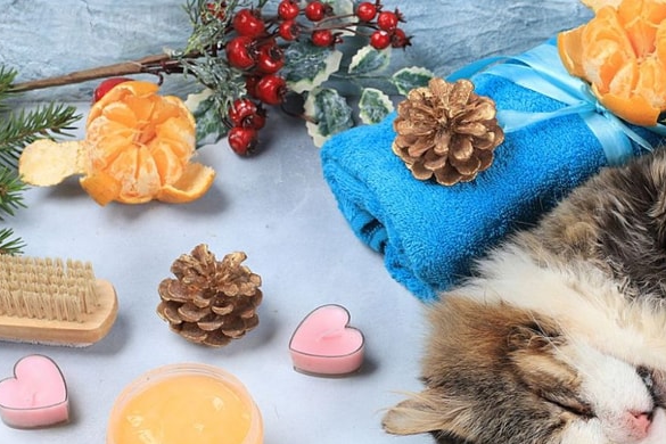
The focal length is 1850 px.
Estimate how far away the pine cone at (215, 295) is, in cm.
98.6
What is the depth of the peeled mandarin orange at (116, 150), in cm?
104.3
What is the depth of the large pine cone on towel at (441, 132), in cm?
97.5
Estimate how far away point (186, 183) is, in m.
1.061
